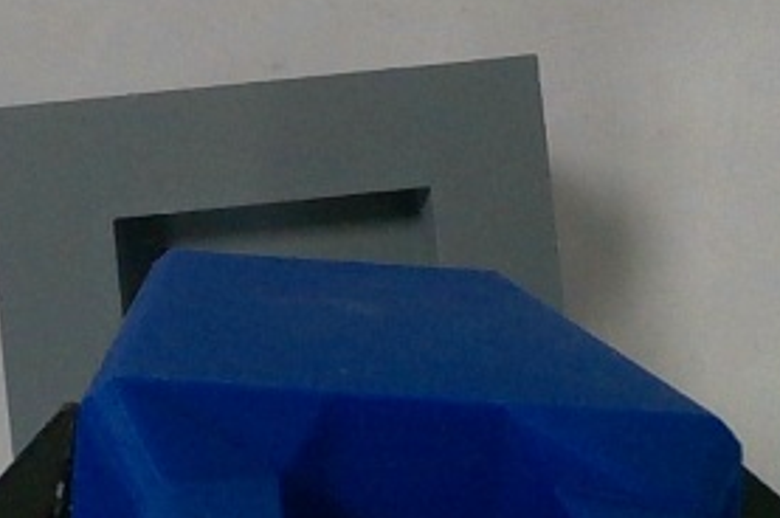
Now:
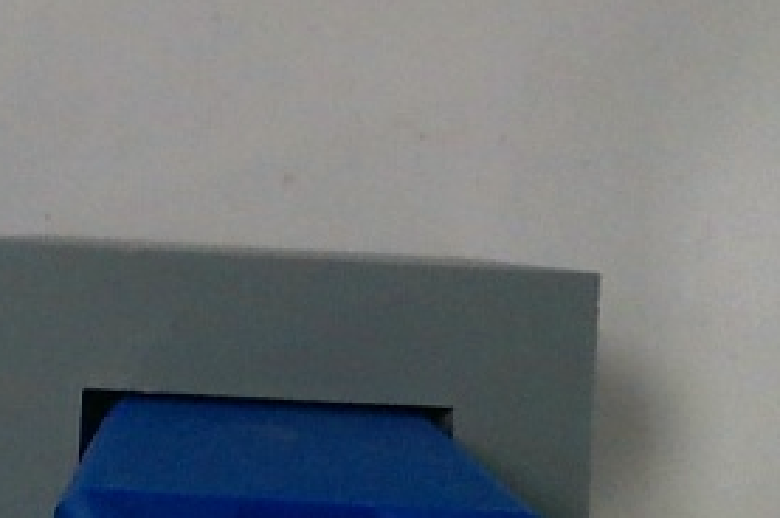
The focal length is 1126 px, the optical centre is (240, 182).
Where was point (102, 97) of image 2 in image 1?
[103, 11]
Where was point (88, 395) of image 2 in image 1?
[123, 226]
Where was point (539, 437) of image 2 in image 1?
[508, 215]
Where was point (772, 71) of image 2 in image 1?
out of view
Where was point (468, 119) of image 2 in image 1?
out of view
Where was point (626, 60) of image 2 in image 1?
out of view
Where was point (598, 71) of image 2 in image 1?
out of view
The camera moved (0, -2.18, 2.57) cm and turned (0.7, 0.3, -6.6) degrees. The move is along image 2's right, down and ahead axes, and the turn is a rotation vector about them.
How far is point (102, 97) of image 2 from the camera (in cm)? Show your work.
Match in image 1: (103, 11)
Lens distortion: small
Without the rotation = (103, 11) rotated by (-0.7, -0.3, 6.6) degrees = (117, 10)
Disparity in y = 10 - 97 = -87 px
Pixels from centre = 10 - 182 = -172 px
Depth = (focal length * move down - pixels from centre * move ahead) / disparity = (1126 * (-2.18) - (-172) * 2.57) / (-87) = (-2454.68 - (-442.04)) / (-87) = -2012.64 / (-87) = 23.1 cm
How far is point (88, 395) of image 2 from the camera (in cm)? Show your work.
Match in image 1: (123, 226)
Lens distortion: small
Without the rotation = (123, 226) rotated by (-0.7, -0.3, 6.6) degrees = (112, 226)
Disparity in y = 226 - 395 = -169 px
Pixels from centre = 226 - 182 = 44 px
Depth = (focal length * move down - pixels from centre * move ahead) / disparity = (1126 * (-2.18) - 44 * 2.57) / (-169) = (-2454.68 - 113.08) / (-169) = -2567.76 / (-169) = 15.2 cm
